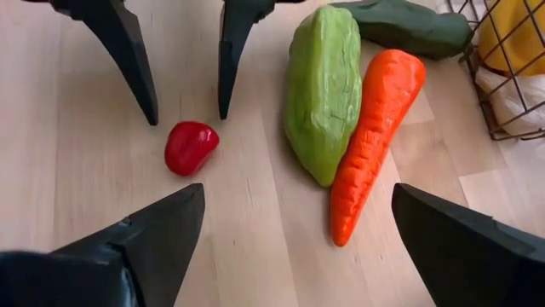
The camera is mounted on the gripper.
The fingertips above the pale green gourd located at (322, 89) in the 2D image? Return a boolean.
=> False.
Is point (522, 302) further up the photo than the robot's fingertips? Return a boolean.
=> False.
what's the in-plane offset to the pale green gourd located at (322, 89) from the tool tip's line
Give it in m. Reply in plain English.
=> To point right at the pale green gourd located at (322, 89), I need to shift 0.021 metres right and 0.033 metres up.
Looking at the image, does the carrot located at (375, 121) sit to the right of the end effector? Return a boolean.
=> True
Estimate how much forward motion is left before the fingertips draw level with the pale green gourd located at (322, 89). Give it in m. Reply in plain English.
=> The remaining forward travel before the fingers are even with the pale green gourd located at (322, 89) is 0.077 metres.
